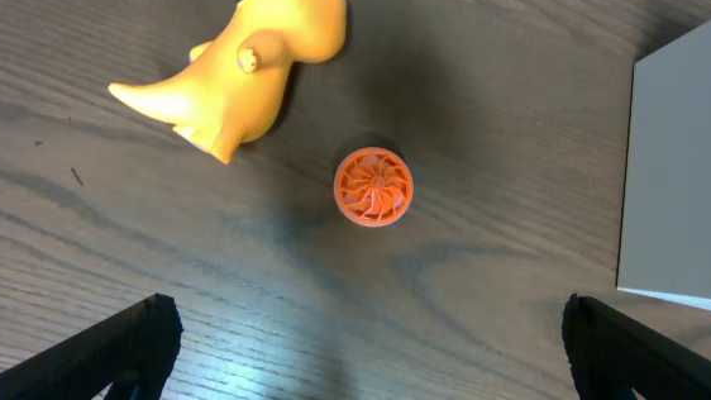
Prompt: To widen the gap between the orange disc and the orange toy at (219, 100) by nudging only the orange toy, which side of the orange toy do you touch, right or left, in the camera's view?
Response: right

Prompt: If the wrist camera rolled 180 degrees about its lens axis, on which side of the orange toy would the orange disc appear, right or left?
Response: left

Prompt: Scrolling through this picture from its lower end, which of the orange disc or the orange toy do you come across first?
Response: the orange disc

